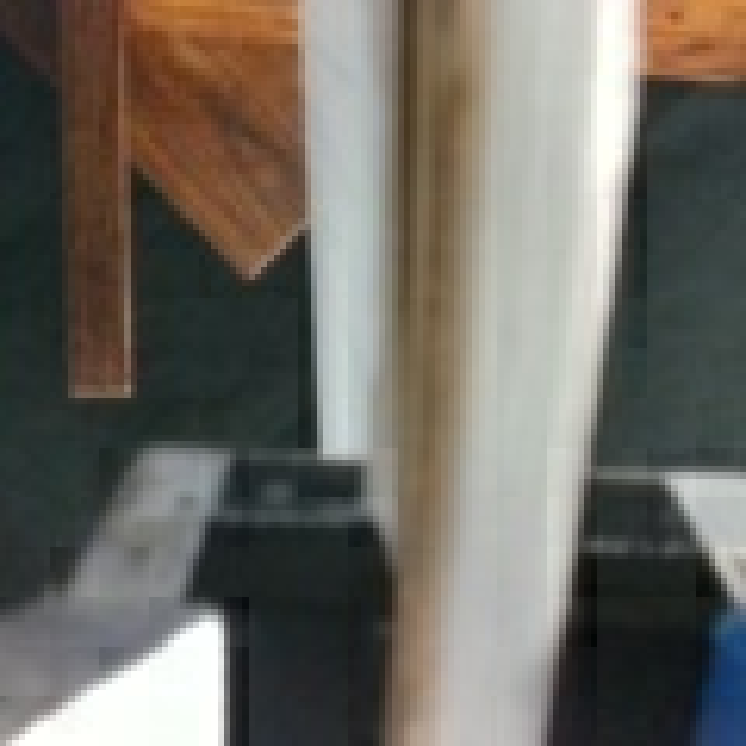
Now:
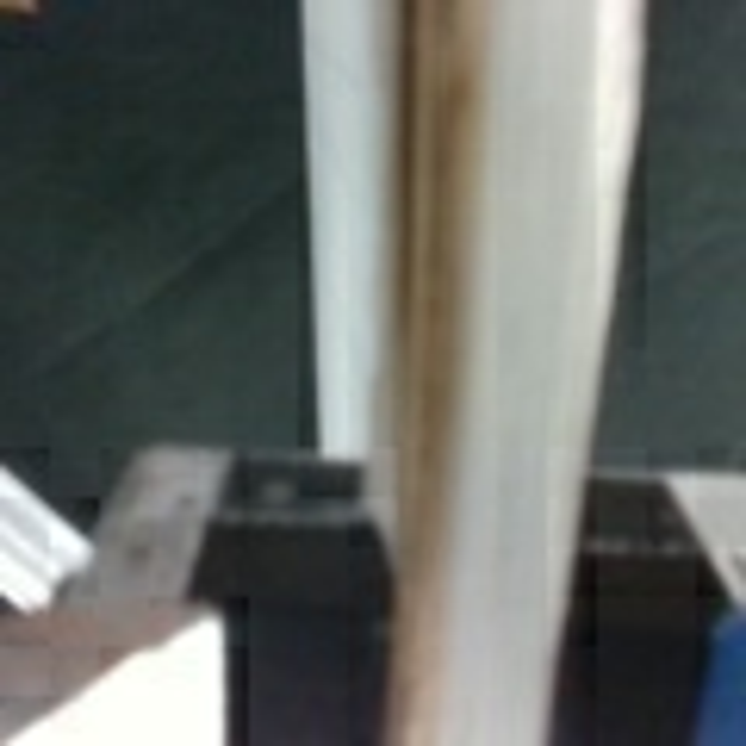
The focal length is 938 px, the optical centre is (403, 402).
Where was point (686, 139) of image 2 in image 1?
[679, 345]
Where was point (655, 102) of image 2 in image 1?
[648, 316]
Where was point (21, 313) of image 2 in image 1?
[49, 552]
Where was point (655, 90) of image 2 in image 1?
[646, 305]
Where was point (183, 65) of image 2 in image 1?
[206, 314]
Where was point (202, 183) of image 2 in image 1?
[226, 416]
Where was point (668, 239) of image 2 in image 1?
[672, 432]
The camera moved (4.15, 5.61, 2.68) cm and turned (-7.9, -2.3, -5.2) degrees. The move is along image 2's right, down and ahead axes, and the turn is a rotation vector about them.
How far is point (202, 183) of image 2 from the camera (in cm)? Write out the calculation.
Same point in image 1: (226, 416)
Lens distortion: small
Without the rotation = (226, 416) rotated by (7.9, 2.3, 5.2) degrees = (269, 272)
Disparity in y = 272 − 183 = 89 px
Pixels from centre = 272 − 402 = -130 px
Depth = (focal length × move down − pixels from centre × move ahead) ÷ disparity = (938 × 5.61 − (-130) × 2.68) ÷ 89 = (5262.18 − (-348.4)) ÷ 89 = 5610.58 ÷ 89 = 63.0 cm
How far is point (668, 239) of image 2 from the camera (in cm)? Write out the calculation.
Same point in image 1: (672, 432)
Lens distortion: small
Without the rotation = (672, 432) rotated by (7.9, 2.3, 5.2) degrees = (716, 328)
Disparity in y = 328 − 239 = 89 px
Pixels from centre = 328 − 402 = -74 px
Depth = (focal length × move down − pixels from centre × move ahead) ÷ disparity = (938 × 5.61 − (-74) × 2.68) ÷ 89 = (5262.18 − (-198.32)) ÷ 89 = 5460.5 ÷ 89 = 61.4 cm
